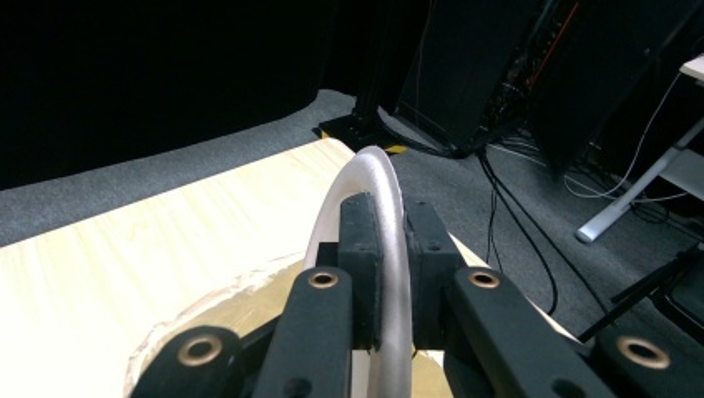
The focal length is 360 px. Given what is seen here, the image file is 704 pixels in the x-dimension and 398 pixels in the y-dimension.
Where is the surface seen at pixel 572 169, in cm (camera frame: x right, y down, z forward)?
(119.8, -15.6, 194.9)

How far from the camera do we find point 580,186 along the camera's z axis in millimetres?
1849

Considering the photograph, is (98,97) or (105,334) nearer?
(105,334)

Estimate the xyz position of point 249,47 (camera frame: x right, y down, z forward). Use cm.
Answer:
(-37.3, -55.7, 132.0)

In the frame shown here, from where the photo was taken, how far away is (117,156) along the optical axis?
126.7cm

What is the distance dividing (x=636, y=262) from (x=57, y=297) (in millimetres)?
1891

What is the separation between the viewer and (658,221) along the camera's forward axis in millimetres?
1752

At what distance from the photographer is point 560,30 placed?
5.696ft

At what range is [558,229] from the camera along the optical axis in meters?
1.572

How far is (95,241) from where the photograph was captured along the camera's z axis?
1.370 feet

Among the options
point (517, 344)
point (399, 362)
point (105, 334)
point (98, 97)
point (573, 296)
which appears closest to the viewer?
point (517, 344)

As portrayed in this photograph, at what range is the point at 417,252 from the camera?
0.078 m

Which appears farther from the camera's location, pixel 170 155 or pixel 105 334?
pixel 170 155

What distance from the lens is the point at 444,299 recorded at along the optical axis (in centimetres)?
7.6

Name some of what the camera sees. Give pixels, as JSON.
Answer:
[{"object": "thin white lid", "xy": [374, 176]}]

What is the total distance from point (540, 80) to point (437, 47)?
26.53 inches

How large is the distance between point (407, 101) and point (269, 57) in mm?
762
